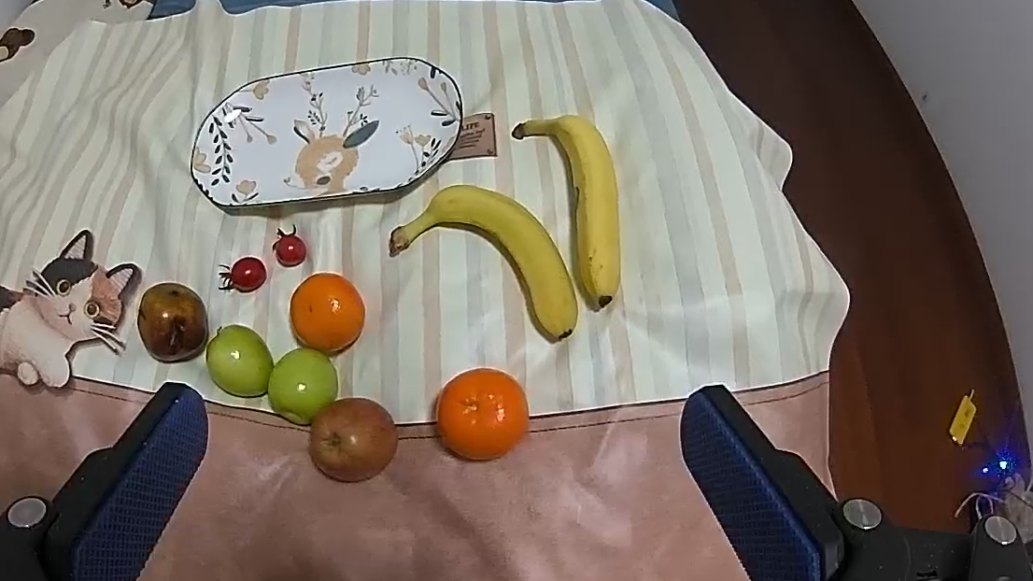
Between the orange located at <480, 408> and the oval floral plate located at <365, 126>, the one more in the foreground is the orange.
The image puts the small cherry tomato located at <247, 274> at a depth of 46.3 centimeters.
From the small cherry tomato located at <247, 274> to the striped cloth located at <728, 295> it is 40.3 centimeters.
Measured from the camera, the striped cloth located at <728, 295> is 43.8 centimeters away.
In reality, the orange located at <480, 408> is 6.8 centimeters wide.
